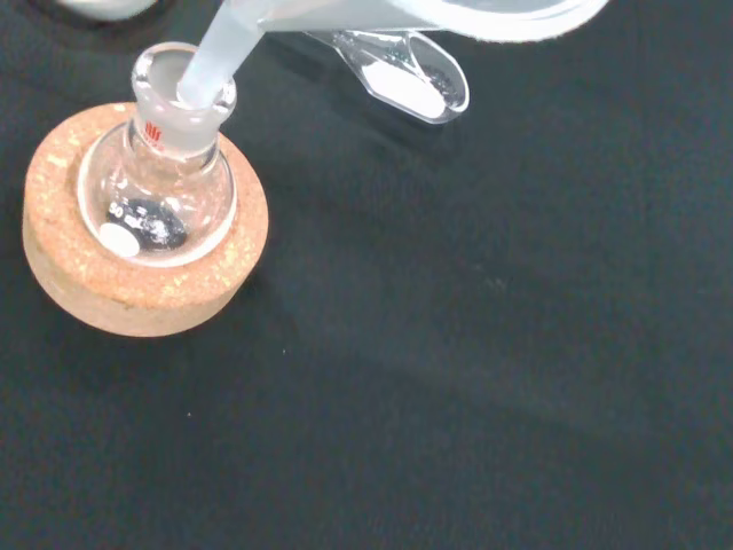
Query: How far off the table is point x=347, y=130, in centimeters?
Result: ~0.0 cm
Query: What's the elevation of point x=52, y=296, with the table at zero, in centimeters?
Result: ~0.0 cm
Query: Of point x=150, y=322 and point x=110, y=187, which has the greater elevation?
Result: point x=110, y=187
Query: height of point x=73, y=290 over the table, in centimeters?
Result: ~2.0 cm
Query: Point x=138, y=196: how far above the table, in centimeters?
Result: ~4.2 cm
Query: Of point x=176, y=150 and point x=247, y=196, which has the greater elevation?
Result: point x=176, y=150
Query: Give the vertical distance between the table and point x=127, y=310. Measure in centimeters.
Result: ~2.4 cm
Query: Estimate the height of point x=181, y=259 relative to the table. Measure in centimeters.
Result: ~3.2 cm
